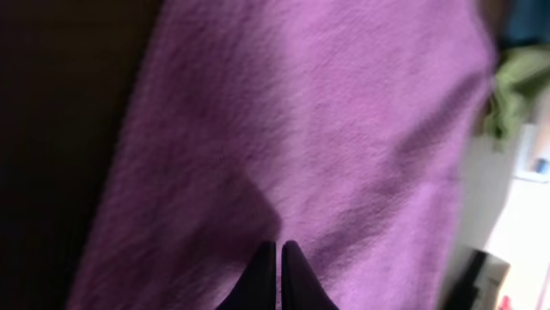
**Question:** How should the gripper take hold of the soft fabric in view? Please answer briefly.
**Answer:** Pinch a fold gently, then lift slowly.

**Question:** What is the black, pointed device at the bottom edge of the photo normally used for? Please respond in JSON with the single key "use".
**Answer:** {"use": "gripping and picking up objects"}

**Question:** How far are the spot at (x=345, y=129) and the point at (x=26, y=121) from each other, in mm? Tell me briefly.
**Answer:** About 119 millimeters, straight-line.

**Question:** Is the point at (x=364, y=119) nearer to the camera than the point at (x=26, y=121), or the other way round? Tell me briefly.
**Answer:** The point at (x=26, y=121), by the look of it.

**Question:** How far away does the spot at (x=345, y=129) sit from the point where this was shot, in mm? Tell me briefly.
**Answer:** Roughly 139 millimeters.

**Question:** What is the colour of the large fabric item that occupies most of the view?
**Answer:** Purple

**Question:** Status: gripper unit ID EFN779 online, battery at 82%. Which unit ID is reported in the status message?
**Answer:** EFN779

